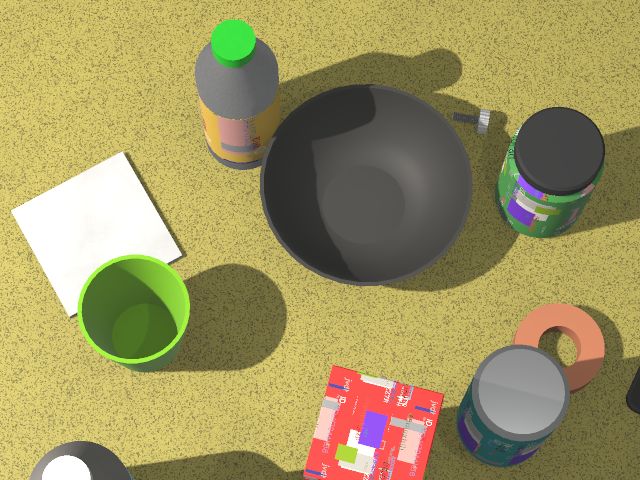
Input: Give me the range from the camera to the bottle at pixel x=238, y=95. Measure in centimeters.
Output: 111.4
Input: The can at pixel x=512, y=405 or the bolt at pixel x=475, y=119: which one is nearer the camera?
Output: can
Input: Please report the distance between the lens and the point at x=88, y=451. Measure in centimeters.
Output: 103.5
Input: Distance of the bottle at pixel x=238, y=95 relative to the bolt at pixel x=475, y=119, in centimeters?
Output: 22.2
Input: Find the distance between the point at x=265, y=198 and the camera. Measure in centimeters.
Output: 118.4
Input: Depth estimate for the point at x=187, y=376, please. Measure in centimeters.
Output: 119.9
Input: what depth is the point at x=620, y=112 at
Measure in centimeters.
Output: 126.3
